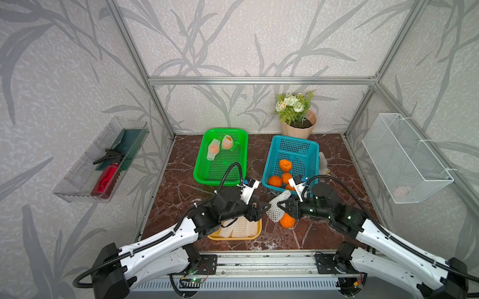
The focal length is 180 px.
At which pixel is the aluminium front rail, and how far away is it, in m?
(228, 264), 0.761 m
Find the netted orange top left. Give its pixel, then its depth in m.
(214, 146), 1.069 m
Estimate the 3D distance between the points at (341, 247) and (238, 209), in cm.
41.7
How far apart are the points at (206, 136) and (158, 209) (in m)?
0.458
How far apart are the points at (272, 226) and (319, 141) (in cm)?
63.8
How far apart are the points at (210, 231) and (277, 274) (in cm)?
39.7
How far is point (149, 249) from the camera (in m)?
0.447
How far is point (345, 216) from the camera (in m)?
0.544
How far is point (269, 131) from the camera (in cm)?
125.7
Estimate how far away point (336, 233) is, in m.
0.831
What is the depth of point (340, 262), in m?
0.653
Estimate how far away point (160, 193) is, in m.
0.964
